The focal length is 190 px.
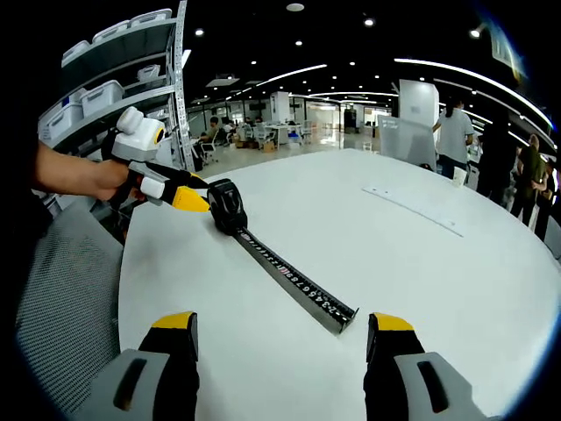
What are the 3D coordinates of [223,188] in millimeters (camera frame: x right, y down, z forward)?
(-96, -58, 287)

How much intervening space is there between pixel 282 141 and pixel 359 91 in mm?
2965

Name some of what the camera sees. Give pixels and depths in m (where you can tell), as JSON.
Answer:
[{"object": "mesh chair", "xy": [62, 298]}, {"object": "black tape measure", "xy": [226, 205], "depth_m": 0.287}, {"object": "white power strip", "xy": [413, 210], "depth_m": 0.348}]

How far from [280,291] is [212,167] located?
394.7 cm

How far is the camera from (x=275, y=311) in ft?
0.601

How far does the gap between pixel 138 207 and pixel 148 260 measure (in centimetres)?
32.9

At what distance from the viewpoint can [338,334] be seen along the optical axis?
0.154 meters

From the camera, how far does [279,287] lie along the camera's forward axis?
0.212m

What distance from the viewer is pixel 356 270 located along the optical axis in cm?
22.4

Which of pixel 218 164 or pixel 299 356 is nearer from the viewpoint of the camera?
pixel 299 356

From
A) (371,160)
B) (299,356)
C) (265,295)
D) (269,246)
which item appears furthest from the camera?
(371,160)

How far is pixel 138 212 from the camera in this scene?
429 mm

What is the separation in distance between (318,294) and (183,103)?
1086 millimetres

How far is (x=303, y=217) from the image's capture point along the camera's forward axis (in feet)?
1.121

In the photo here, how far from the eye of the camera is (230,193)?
28.4 cm

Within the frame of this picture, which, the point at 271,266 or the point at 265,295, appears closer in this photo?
the point at 265,295

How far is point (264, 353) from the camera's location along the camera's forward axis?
0.469ft

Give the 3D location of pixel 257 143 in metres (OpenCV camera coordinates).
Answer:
(-0.726, -2.252, 4.835)
